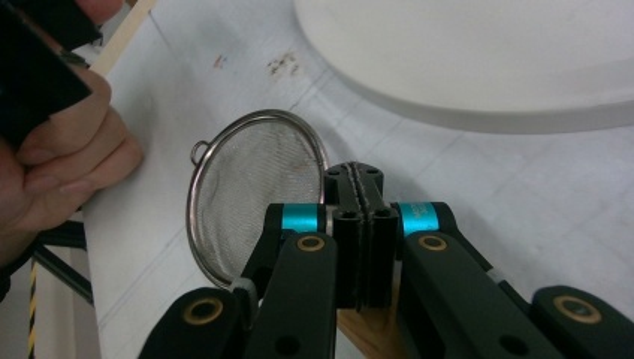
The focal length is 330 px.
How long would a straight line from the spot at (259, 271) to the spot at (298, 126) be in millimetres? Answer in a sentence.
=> In the real scene, the spot at (259, 271) and the spot at (298, 126) are separated by 71 millimetres, point to point.
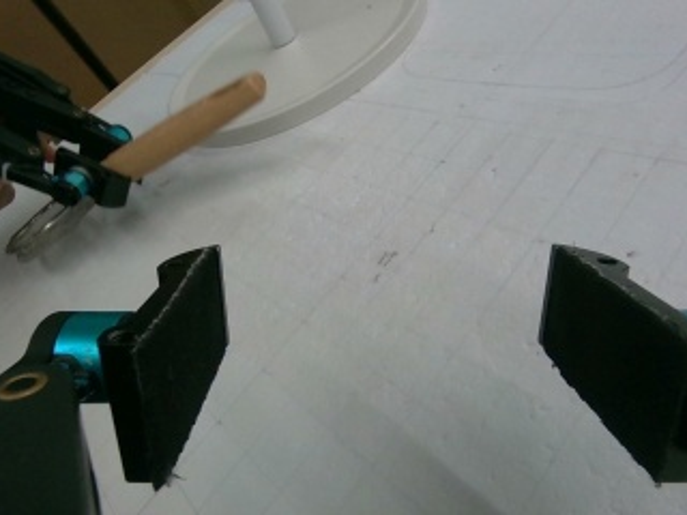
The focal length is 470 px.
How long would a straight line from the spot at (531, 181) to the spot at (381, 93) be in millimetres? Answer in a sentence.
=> In the real scene, the spot at (531, 181) and the spot at (381, 93) are separated by 120 millimetres, point to point.
